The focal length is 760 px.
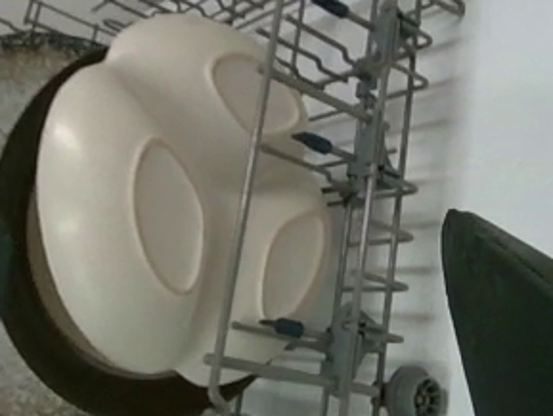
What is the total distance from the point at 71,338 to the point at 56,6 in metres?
0.649

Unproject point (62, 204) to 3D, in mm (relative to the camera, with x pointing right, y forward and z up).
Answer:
(-100, 353, 2)

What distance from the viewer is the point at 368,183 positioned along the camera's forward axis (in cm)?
42.4

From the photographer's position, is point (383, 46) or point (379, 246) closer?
point (383, 46)

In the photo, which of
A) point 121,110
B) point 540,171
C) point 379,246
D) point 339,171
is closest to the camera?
point 121,110

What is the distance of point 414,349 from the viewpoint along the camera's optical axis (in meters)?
0.463

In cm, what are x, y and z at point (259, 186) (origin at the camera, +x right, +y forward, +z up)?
(-1.0, 44.1, 1.3)

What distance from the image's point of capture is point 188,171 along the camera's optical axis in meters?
0.379

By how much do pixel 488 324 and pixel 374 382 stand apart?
350mm

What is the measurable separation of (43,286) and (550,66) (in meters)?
0.312

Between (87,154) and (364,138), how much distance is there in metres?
0.159

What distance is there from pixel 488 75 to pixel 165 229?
237 mm

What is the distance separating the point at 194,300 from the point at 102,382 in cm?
7.4

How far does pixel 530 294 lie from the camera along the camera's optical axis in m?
0.105

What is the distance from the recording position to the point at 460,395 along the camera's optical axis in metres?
0.430

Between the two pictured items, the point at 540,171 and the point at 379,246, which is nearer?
the point at 540,171

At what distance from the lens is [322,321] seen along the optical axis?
0.481 meters

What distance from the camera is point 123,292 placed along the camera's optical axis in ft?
1.189

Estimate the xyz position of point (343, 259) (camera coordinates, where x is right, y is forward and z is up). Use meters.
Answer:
(0.042, 0.482, -0.032)

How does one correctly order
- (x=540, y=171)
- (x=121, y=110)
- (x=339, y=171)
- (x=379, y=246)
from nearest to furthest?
(x=121, y=110) → (x=540, y=171) → (x=379, y=246) → (x=339, y=171)

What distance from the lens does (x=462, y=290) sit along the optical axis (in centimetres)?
13.9

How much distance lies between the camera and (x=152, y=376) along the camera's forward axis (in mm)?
428
